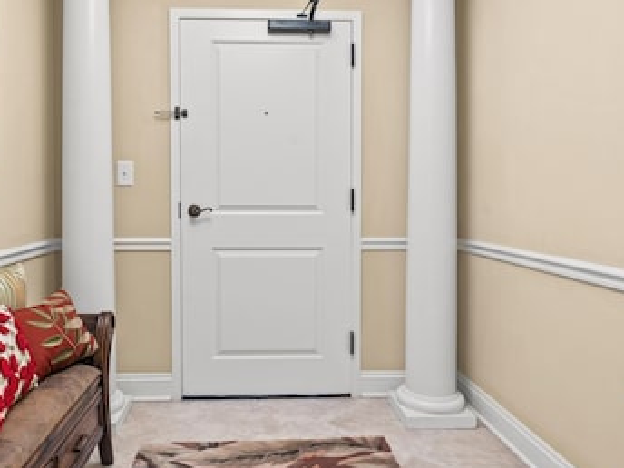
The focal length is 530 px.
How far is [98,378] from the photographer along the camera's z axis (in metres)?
2.00

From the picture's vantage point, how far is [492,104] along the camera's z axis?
255 cm

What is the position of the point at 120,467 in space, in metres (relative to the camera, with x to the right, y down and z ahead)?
(-0.78, 0.94, 2.21)

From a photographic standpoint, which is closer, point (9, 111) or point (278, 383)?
point (9, 111)

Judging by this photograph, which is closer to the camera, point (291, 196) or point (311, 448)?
point (311, 448)

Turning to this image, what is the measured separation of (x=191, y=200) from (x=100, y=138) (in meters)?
0.57

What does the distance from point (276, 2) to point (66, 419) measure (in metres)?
2.21

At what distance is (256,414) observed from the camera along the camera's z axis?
2.75 meters

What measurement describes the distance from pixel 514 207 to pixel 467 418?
105 cm

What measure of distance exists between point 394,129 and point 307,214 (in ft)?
2.18

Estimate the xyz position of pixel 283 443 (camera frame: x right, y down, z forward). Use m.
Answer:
(-0.13, 0.92, 2.46)

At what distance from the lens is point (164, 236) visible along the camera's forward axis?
9.21 ft

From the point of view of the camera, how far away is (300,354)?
2.97 metres

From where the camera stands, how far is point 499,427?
8.52 ft

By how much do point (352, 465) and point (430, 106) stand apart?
5.43ft

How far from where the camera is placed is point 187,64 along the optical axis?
272cm

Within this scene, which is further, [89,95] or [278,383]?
[278,383]

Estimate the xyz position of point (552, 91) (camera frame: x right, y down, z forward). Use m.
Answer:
(0.91, -0.55, 2.08)

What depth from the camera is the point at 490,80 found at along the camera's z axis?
2.55m

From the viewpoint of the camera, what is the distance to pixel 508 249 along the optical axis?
8.02ft

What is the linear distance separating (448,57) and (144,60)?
1562mm
